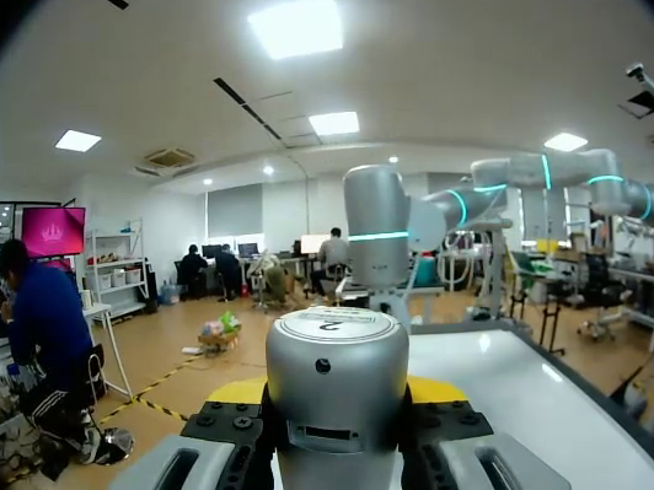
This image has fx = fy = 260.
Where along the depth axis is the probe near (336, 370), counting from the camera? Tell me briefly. Looking through the camera, the probe near (336, 370) is about 0.07 m away.
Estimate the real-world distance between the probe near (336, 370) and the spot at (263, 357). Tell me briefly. The spot at (263, 357) lies at a distance from the probe near (336, 370) of about 2.51 m.
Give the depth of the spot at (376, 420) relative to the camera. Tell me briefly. The camera sees the spot at (376, 420) at a depth of 0.07 m.
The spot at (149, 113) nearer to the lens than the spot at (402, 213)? no
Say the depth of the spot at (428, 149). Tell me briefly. The spot at (428, 149) sits 3.87 m from the camera.
